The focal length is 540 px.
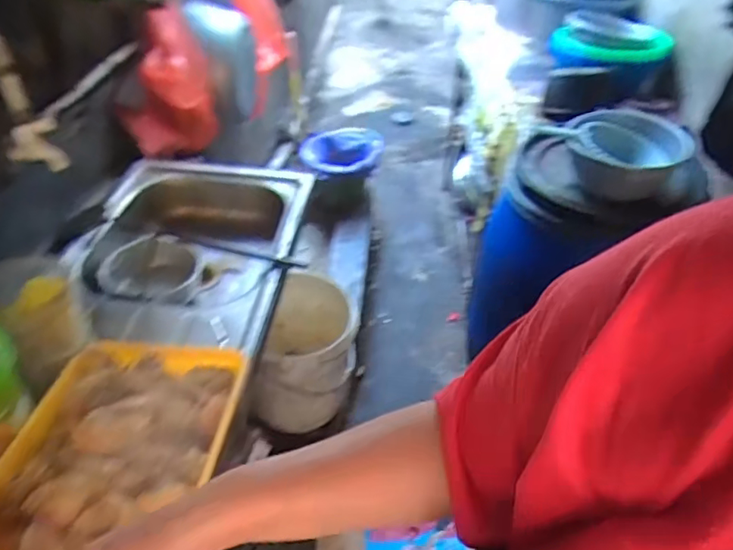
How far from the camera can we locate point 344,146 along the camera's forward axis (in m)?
2.26

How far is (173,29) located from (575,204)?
1060mm

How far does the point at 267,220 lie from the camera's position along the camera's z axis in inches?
52.96

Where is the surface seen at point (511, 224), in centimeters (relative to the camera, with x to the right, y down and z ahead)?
(32.4, -11.2, 121.5)

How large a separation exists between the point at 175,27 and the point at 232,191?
45.7 centimetres

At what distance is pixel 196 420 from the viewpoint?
75.2cm

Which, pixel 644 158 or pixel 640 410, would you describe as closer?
pixel 640 410

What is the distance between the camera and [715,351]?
0.637 ft

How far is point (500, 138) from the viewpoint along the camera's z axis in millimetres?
1577

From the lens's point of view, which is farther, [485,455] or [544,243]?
[544,243]

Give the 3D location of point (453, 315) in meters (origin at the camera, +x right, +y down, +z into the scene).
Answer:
(0.312, 0.145, 1.942)

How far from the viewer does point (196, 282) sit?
1138 mm

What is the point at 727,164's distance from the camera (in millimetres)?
1259

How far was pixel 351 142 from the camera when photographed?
2265 mm

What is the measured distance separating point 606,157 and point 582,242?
0.20 m

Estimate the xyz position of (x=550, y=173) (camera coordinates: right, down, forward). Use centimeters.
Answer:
(42.5, -23.4, 126.0)

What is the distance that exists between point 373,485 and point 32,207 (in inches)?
38.28

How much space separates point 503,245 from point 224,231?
2.241 ft

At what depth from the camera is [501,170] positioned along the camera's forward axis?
61.76 inches

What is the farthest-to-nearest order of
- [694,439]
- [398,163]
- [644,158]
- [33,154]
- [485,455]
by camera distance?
[398,163], [644,158], [33,154], [485,455], [694,439]

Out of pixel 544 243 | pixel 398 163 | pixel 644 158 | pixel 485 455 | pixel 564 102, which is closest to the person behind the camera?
pixel 485 455

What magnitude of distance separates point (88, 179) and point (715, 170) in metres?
1.52
